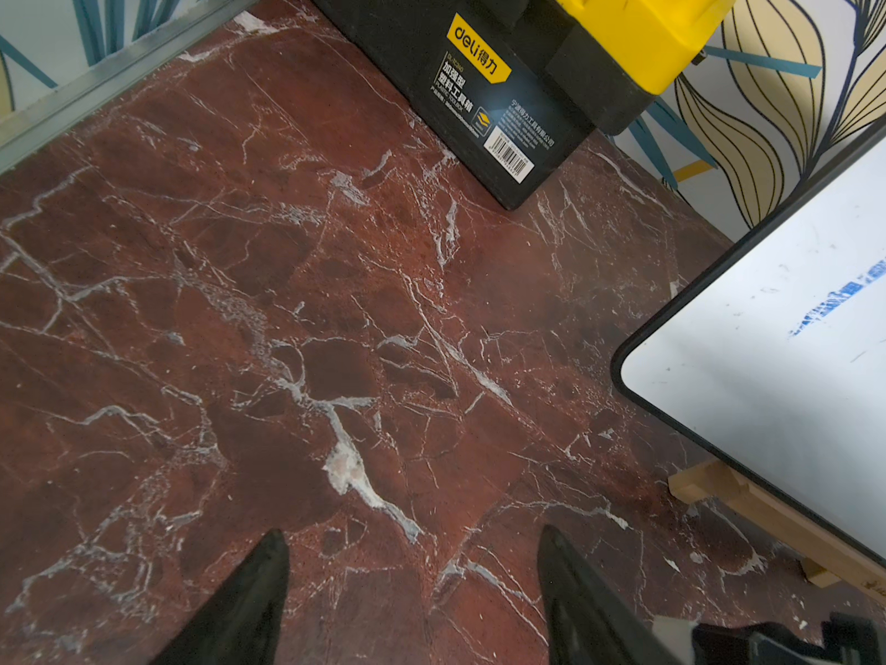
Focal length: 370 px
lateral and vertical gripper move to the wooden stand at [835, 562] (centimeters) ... right 29 / down 16
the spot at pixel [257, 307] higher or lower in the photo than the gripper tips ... higher
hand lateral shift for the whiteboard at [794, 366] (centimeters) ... right 22
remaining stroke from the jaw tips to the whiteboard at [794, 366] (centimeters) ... 12
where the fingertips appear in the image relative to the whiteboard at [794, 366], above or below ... below
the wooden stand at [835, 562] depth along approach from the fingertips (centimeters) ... 10
